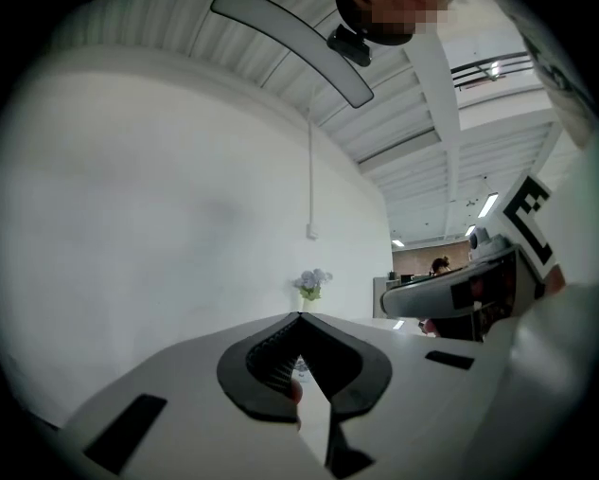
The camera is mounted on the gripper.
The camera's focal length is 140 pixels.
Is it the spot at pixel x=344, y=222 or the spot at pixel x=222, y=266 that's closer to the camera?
spot at pixel x=222, y=266

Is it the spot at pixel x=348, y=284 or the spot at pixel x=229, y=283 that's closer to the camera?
spot at pixel x=229, y=283

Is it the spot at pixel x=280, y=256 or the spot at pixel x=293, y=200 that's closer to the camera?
spot at pixel x=280, y=256

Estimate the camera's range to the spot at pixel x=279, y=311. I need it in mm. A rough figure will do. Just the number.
694

